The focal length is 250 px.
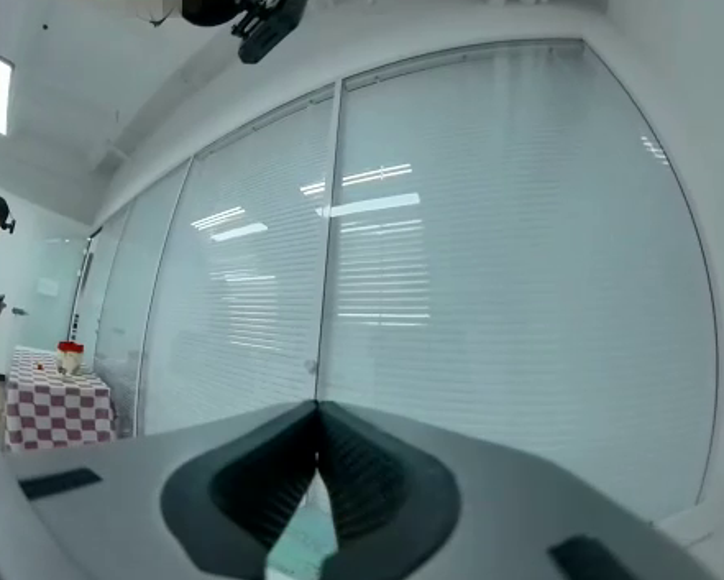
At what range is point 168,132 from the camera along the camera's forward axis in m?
1.631

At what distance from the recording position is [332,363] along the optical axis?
655 mm

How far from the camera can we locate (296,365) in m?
0.686

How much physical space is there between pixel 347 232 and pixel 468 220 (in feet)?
1.116

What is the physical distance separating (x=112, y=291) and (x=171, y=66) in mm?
2021

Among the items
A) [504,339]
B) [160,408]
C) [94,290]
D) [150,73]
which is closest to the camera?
[504,339]

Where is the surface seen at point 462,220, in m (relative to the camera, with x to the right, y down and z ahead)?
(0.262, -0.175, 0.619)

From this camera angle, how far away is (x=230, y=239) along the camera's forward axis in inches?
36.09

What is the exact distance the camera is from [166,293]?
101.6cm

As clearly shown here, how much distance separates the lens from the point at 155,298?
1.051m

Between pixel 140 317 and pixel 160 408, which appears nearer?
pixel 160 408

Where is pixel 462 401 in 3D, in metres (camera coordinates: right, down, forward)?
(0.229, 0.249, 0.529)

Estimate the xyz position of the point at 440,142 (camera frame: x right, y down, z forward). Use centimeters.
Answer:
(25.3, -44.6, 68.6)

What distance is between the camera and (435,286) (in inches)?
23.98

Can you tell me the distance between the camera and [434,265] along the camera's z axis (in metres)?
0.621

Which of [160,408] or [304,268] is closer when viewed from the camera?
[304,268]

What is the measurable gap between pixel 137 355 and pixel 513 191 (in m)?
1.798

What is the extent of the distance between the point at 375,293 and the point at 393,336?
121mm

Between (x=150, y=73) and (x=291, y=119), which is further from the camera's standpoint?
(x=150, y=73)

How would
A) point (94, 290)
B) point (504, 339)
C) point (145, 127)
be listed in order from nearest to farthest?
point (504, 339) → point (94, 290) → point (145, 127)

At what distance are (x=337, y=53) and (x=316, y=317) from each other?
4.391 ft

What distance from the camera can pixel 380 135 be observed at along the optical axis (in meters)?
0.771

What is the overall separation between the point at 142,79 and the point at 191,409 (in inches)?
110.58
